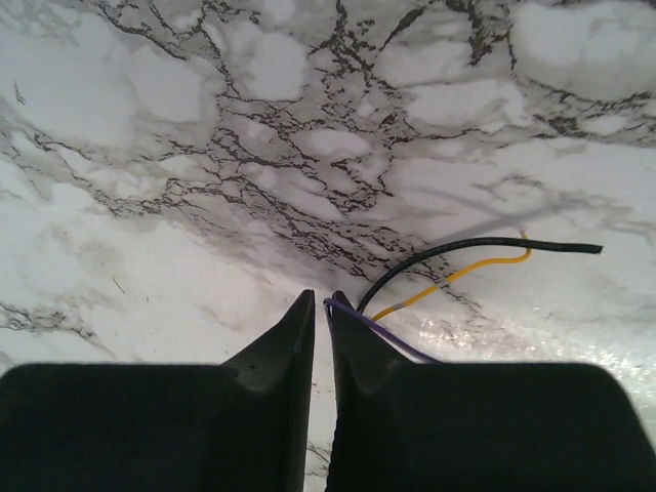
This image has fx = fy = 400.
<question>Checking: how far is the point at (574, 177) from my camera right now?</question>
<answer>~115 mm</answer>
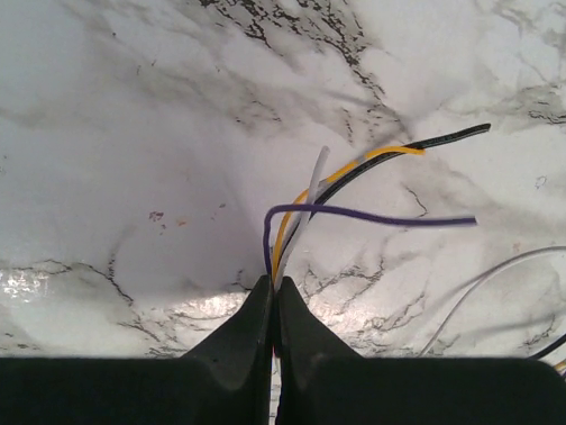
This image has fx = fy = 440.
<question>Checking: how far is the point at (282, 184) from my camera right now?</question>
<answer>~142 mm</answer>
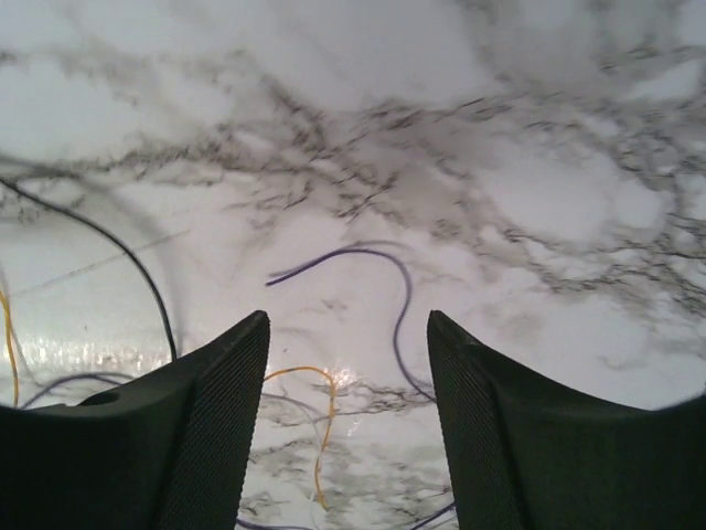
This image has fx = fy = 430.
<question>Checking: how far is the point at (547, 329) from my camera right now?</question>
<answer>~255 mm</answer>
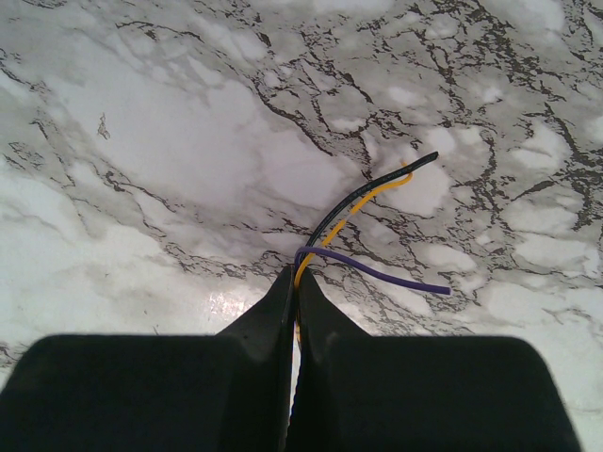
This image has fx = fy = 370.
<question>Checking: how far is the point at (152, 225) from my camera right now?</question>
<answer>~150 mm</answer>
